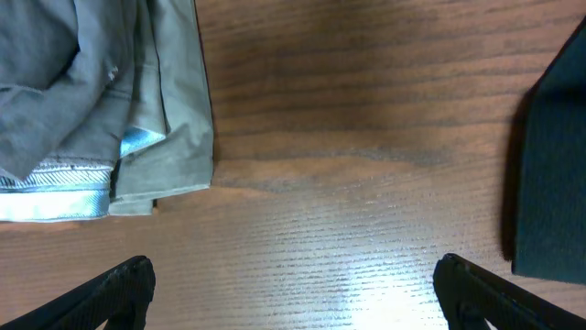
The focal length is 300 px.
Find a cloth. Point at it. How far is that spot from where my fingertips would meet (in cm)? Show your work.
Where the fingertips would meet: at (292, 270), depth ≈ 9.5 cm
Cloth: at (550, 255), depth ≈ 16.0 cm
Forward = object depth - fingertip depth = 16.0 - 9.5 = 6.5 cm
Right of the fingertips ≈ 14.0 cm
Down from the fingertips ≈ 1.5 cm
Distance = √(forward² + right² + down²) = √(6.5² + 14.0² + 1.5²) = 15.5 cm
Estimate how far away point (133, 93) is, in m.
0.160
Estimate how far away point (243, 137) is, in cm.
18.4
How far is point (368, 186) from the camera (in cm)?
17.6
